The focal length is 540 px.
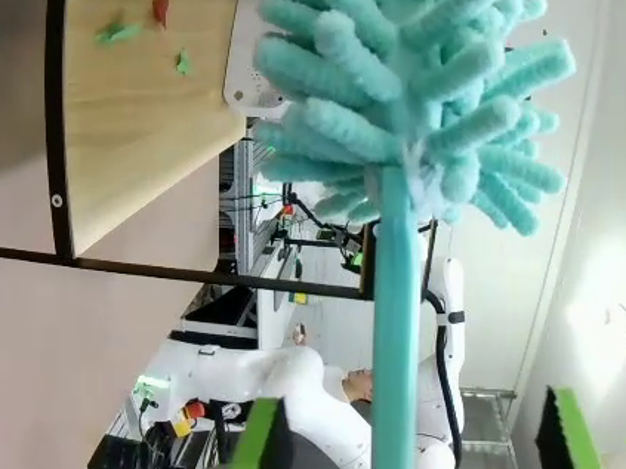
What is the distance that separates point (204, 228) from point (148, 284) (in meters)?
0.278

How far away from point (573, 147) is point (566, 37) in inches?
30.74

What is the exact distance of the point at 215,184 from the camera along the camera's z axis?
43.75 inches

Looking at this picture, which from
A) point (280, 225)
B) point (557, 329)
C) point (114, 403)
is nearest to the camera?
point (114, 403)

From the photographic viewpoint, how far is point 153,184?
0.397 metres

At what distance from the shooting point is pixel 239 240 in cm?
213.4

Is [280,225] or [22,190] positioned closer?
[22,190]

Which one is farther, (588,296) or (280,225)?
(588,296)

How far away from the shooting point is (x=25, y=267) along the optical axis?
18.90 inches

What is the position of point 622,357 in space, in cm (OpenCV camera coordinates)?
(182.5, 72.0, 274.9)

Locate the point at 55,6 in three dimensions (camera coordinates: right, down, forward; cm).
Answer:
(-13.6, -11.9, 24.1)

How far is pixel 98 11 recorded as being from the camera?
27.7cm

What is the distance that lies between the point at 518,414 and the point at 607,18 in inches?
128.15

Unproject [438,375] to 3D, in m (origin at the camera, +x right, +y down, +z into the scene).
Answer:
(0.266, 0.300, 1.094)

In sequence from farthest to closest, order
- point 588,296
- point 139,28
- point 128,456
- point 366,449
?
point 588,296
point 366,449
point 128,456
point 139,28

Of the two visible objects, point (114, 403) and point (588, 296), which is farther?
point (588, 296)

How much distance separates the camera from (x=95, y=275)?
629mm

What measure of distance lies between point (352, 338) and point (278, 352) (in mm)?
2795

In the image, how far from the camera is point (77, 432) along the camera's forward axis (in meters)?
0.588

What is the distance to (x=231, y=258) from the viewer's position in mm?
2244

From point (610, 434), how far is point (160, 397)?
9.355ft

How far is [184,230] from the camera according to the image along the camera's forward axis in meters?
0.945

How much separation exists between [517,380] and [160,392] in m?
3.980
